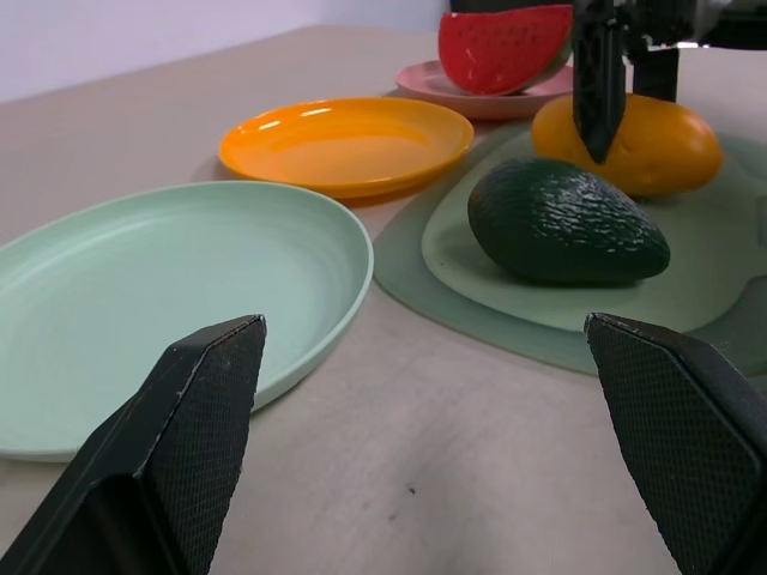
> How wide is the avocado, so I know how far to open the claw in mm?
Around 55 mm.
> The avocado — how long is it in mm?
Around 80 mm.
